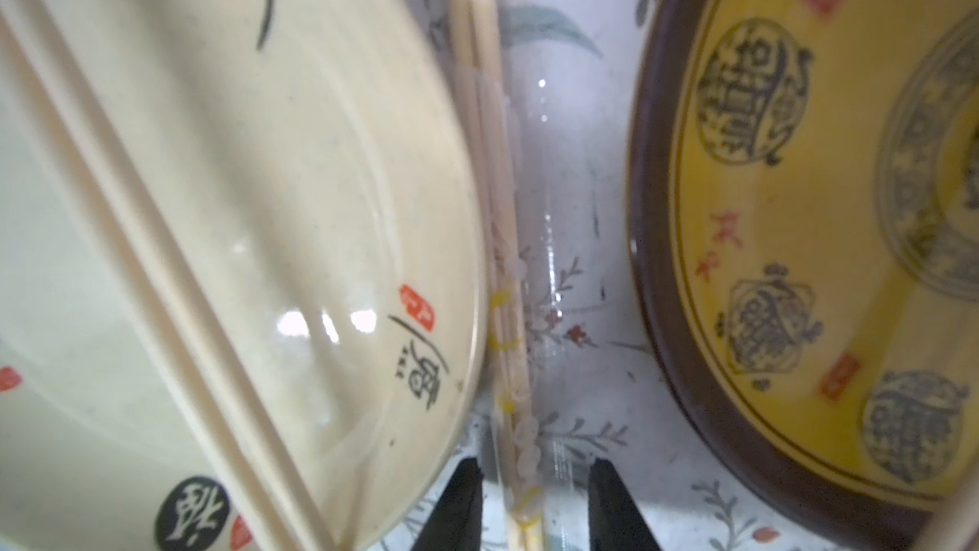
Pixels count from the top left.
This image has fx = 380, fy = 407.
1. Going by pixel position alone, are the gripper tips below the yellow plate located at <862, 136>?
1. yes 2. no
1.
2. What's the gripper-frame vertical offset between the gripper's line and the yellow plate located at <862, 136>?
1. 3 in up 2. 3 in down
1.
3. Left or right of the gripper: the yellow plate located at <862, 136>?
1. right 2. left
1.
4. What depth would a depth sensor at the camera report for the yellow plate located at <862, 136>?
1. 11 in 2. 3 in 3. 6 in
2.
